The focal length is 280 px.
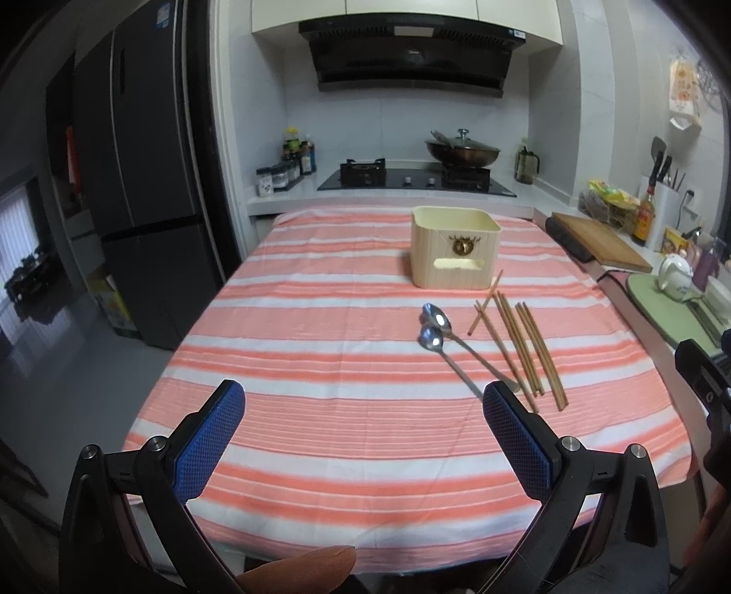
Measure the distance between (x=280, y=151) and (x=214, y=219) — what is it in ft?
1.715

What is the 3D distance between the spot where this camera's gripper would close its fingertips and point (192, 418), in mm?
79

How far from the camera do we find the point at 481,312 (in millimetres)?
462

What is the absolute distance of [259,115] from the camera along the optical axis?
909mm

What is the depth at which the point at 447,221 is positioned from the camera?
1.853ft

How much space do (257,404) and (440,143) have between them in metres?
1.052

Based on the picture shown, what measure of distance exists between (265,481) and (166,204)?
3.557ft

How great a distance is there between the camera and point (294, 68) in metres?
1.032

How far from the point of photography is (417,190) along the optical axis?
0.919 meters

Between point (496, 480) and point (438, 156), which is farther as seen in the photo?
point (438, 156)

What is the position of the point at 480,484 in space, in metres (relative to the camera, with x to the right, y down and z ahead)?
(0.122, 0.189, 0.230)

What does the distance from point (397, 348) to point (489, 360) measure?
13.7 cm

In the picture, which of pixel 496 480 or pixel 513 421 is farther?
pixel 496 480

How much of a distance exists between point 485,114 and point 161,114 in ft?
4.743

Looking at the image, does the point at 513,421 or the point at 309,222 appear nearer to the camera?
the point at 513,421

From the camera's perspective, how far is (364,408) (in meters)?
0.326

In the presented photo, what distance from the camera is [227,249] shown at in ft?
3.134

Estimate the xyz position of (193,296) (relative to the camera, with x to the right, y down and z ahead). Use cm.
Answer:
(-76.8, -2.6, 111.6)

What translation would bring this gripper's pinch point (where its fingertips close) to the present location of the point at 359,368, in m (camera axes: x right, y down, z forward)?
(-0.005, 0.056, 0.250)

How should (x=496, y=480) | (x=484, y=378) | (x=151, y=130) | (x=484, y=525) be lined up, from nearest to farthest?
(x=484, y=525)
(x=496, y=480)
(x=484, y=378)
(x=151, y=130)

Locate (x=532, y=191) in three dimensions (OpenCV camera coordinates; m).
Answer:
(0.737, -0.483, 1.007)

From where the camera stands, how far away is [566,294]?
0.488 metres

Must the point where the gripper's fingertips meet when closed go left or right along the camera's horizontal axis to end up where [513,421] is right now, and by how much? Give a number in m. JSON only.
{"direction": "right", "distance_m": 0.051}

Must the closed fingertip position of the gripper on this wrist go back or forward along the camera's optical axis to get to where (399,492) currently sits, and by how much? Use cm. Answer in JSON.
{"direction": "forward", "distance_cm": 10.5}

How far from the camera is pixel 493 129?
1137 mm

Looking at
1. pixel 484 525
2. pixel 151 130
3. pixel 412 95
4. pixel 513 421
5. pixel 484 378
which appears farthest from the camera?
pixel 412 95

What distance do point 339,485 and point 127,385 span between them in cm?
169.4
